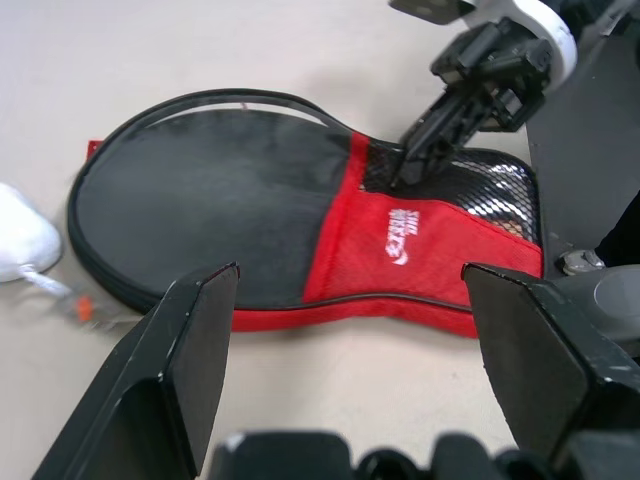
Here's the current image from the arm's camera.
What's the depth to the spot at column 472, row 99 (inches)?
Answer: 8.6
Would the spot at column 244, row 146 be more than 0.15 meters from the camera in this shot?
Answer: Yes
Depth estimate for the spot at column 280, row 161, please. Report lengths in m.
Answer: 0.262
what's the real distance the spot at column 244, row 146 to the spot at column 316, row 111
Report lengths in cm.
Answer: 5.9
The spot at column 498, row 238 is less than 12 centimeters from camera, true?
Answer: No
